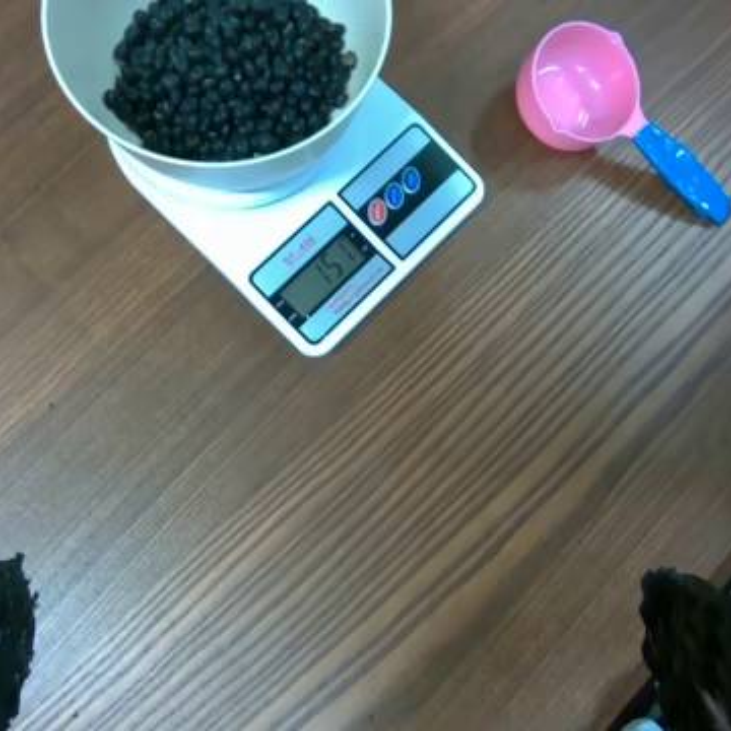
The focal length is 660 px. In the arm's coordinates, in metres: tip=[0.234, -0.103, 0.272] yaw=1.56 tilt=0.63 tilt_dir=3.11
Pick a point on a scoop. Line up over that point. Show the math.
Scoop: at (579, 80)
Going straight down, the gripper lands at: (341, 514)
Gap right in the image ≈ 0.145 m
Gap up in the image ≈ 0.270 m
Image right, in the arm's axes = (cos(yaw), sin(yaw)) = (cos(1.56), sin(1.56)) = (0.011, 1.000)
Image up, in the arm's axes = (-sin(yaw), cos(yaw)) = (-1.000, 0.011)
Move = gap right * image right + gap up * image up = 0.145 * (0.011, 1.000) + 0.270 * (-1.000, 0.011) = (-0.268, 0.148) m
New position = tip + move = (0.234, -0.103) + (-0.268, 0.148) = (-0.034, 0.045) m
Distance to move = sqrt((-0.268)^2 + 0.148^2) = 0.306 m
Lined up before moving (within 0.02 m)? 0.306 >= 0.02, so no
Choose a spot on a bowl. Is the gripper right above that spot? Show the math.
Bowl: at (250, 173)
Going straight down, the gripper lands at: (341, 514)
Gap right in the image ≈ -0.047 m
Gap up in the image ≈ 0.163 m
Image right, in the arm's axes = (cos(yaw), sin(yaw)) = (cos(1.56), sin(1.56)) = (0.011, 1.000)
Image up, in the arm's axes = (-sin(yaw), cos(yaw)) = (-1.000, 0.011)
Move = gap right * image right + gap up * image up = -0.047 * (0.011, 1.000) + 0.163 * (-1.000, 0.011) = (-0.164, -0.045) m
New position = tip + move = (0.234, -0.103) + (-0.164, -0.045) = (0.070, -0.148) m
Distance to move = sqrt((-0.164)^2 + (-0.045)^2) = 0.170 m
Lined up (within 0.02 m)? 0.170 >= 0.02, so no
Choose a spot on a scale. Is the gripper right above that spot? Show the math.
Scale: at (317, 244)
Going straight down, the gripper lands at: (341, 514)
Gap right in the image ≈ -0.017 m
Gap up in the image ≈ 0.153 m
Image right, in the arm's axes = (cos(yaw), sin(yaw)) = (cos(1.56), sin(1.56)) = (0.011, 1.000)
Image up, in the arm's axes = (-sin(yaw), cos(yaw)) = (-1.000, 0.011)
Move = gap right * image right + gap up * image up = -0.017 * (0.011, 1.000) + 0.153 * (-1.000, 0.011) = (-0.153, -0.015) m
New position = tip + move = (0.234, -0.103) + (-0.153, -0.015) = (0.081, -0.118) m
Distance to move = sqrt((-0.153)^2 + (-0.015)^2) = 0.154 m
Lined up (within 0.02 m)? 0.154 >= 0.02, so no
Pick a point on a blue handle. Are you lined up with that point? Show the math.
Blue handle: at (673, 161)
Going straight down, the gripper lands at: (341, 514)
Gap right in the image ≈ 0.197 m
Gap up in the image ≈ 0.212 m
Image right, in the arm's axes = (cos(yaw), sin(yaw)) = (cos(1.56), sin(1.56)) = (0.011, 1.000)
Image up, in the arm's axes = (-sin(yaw), cos(yaw)) = (-1.000, 0.011)
Move = gap right * image right + gap up * image up = 0.197 * (0.011, 1.000) + 0.212 * (-1.000, 0.011) = (-0.210, 0.199) m
New position = tip + move = (0.234, -0.103) + (-0.210, 0.199) = (0.024, 0.096) m
Distance to move = sqrt((-0.210)^2 + 0.199^2) = 0.289 m
Lined up (within 0.02 m)? 0.289 >= 0.02, so no
